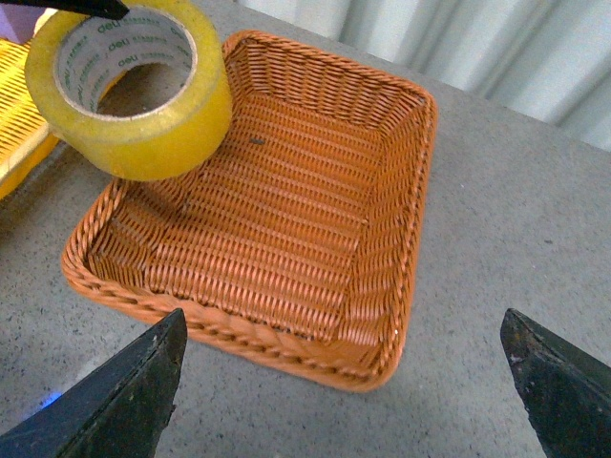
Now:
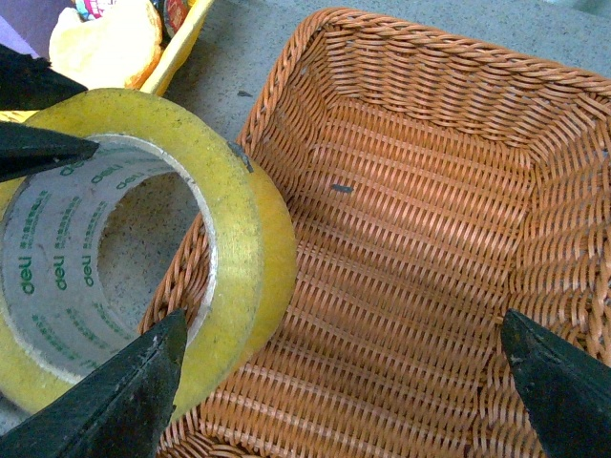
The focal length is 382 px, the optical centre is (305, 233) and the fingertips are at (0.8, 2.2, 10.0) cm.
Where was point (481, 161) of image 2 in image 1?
[350, 134]
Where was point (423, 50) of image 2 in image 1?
[310, 60]
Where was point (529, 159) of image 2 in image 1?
[380, 136]
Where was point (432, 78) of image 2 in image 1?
[317, 80]
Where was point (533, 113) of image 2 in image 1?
[378, 105]
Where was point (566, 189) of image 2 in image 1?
[399, 146]
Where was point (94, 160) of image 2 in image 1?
[118, 27]
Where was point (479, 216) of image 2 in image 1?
[349, 162]
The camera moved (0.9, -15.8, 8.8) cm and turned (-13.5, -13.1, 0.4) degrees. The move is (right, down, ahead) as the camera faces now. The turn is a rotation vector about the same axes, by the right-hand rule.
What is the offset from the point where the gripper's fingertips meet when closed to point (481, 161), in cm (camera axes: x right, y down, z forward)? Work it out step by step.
In image 1: (350, 134)
Lens distortion: small
Without the rotation = (350, 134) rotated by (13.5, 13.1, -0.4) degrees = (451, 19)
Parallax in y = 19 - 161 = -142 px
Pixels from centre = 19 - 233 = -214 px
Depth = (focal length × move down - pixels from centre × move ahead) / parallax = (382 × (-15.8) - (-214) × 8.8) / (-142) = (-6035.6 - (-1883.2)) / (-142) = -4152.4 / (-142) = 29.2 cm
Right of the camera = (x - centre x) × depth / focal length = (481 - 305) × 29.2 / 382 = 13.5 cm
Down from the camera = (y - centre y) × depth / focal length = (161 - 233) × 29.2 / 382 = -5.5 cm
From the fingertips = (right, down, depth) - fingertips = (13.5, -5.5, 29.2) - (0.8, 2.2, 10.0) = (12.7, -7.7, 19.2) cm
Between the fingers? no
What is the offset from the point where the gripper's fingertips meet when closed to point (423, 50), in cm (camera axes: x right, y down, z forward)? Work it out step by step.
In image 1: (310, 60)
Lens distortion: small
Without the rotation = (310, 60) rotated by (13.5, 13.1, -0.4) degrees = (406, -73)
Parallax in y = -73 - 50 = -123 px
Pixels from centre = -73 - 233 = -306 px
Depth = (focal length × move down - pixels from centre × move ahead) / parallax = (382 × (-15.8) - (-306) × 8.8) / (-123) = (-6035.6 - (-2692.8)) / (-123) = -3342.8 / (-123) = 27.2 cm
Right of the camera ≈ 8.5 cm
Down from the camera ≈ -13.2 cm
From the fingertips = (right, down, depth) - fingertips = (8.5, -13.2, 27.2) - (0.8, 2.2, 10.0) = (7.7, -15.4, 17.2) cm
Between the fingers? no
